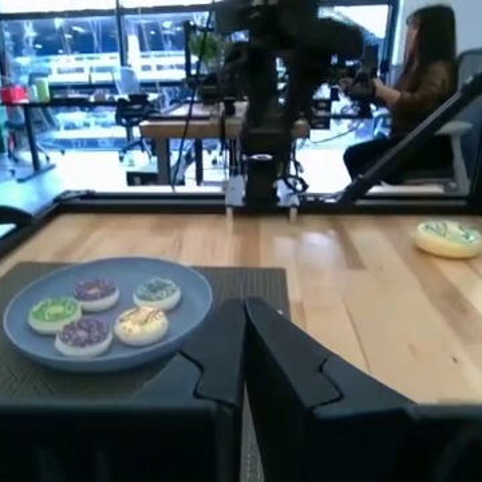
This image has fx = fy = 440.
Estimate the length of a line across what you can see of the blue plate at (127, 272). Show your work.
True size ≈ 19.0 cm
Edges: (7, 335), (211, 294)
Size in pixels = √((211 − 7)² + (335 − 294)²) = 208 px
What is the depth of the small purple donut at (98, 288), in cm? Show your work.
True size ≈ 4.3 cm
Edges: (75, 289), (115, 289)
Size in pixels = 115 − 75 = 40 px
Depth = focal length × true size / size in pixels = 440 × 4.3 / 40 = 47.3 cm
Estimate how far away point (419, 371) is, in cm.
36.0
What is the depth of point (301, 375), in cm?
6.7
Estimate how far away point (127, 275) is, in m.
0.51
